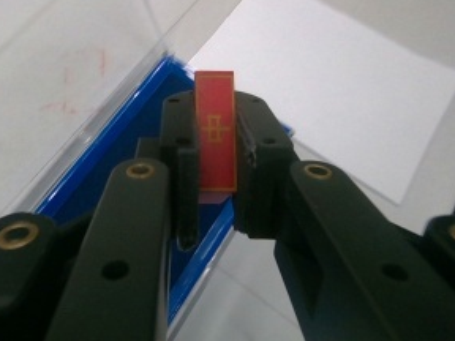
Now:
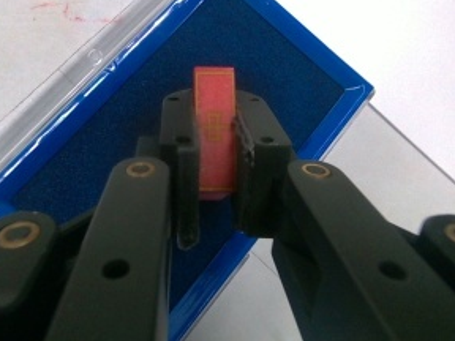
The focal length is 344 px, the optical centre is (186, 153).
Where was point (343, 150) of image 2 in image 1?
hidden
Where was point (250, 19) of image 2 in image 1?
hidden
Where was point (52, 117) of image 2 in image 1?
[58, 181]
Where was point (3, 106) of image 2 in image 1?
[24, 179]
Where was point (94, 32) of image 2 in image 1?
[85, 119]
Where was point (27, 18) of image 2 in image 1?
[38, 116]
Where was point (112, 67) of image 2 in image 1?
[97, 141]
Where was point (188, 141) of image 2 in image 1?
on the gripper
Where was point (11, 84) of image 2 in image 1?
[29, 163]
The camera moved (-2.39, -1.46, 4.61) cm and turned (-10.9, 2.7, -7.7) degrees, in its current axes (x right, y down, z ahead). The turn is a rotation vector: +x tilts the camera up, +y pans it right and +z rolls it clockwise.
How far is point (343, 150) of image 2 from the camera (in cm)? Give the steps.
Same point in image 1: hidden, so can't triangulate
Depth ~ 14.9 cm
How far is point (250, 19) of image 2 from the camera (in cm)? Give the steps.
Same point in image 1: hidden, so can't triangulate
Depth ~ 13.7 cm
